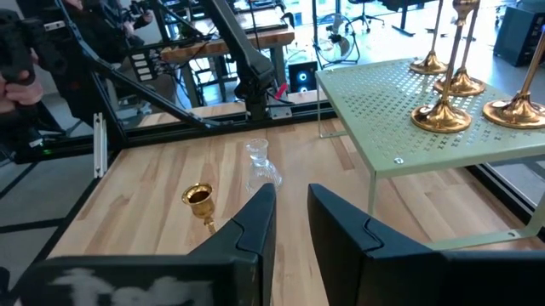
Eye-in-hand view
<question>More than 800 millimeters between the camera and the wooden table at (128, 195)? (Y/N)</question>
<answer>N.</answer>
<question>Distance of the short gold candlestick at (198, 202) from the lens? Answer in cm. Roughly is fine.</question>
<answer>Approx. 28 centimeters.</answer>
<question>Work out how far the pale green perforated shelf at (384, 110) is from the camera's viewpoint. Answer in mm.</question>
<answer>Approx. 390 millimeters.</answer>
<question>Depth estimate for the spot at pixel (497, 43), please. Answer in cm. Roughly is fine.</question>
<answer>Approx. 305 centimeters.</answer>
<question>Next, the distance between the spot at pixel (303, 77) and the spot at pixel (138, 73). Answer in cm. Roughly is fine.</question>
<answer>Approx. 121 centimeters.</answer>
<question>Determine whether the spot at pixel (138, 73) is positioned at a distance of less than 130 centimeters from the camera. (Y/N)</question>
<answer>N.</answer>
